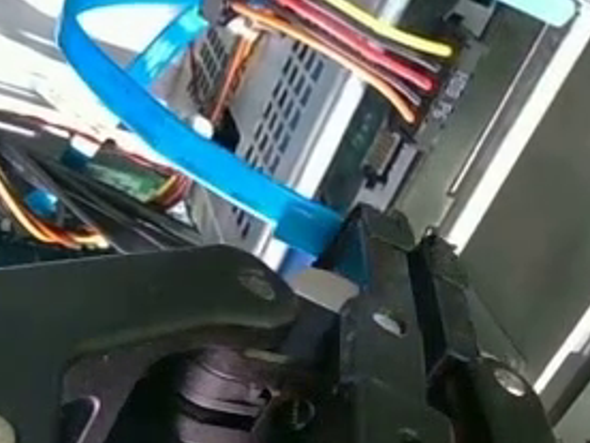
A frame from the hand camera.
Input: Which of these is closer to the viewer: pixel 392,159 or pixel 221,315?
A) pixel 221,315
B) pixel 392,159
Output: A) pixel 221,315
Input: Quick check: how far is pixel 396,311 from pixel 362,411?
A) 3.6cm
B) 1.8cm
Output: A) 3.6cm
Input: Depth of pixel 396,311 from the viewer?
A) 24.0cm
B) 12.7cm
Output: B) 12.7cm
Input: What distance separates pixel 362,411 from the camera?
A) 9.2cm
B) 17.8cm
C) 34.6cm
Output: A) 9.2cm
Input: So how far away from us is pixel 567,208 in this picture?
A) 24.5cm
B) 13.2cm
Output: A) 24.5cm
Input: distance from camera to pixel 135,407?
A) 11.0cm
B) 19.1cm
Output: A) 11.0cm
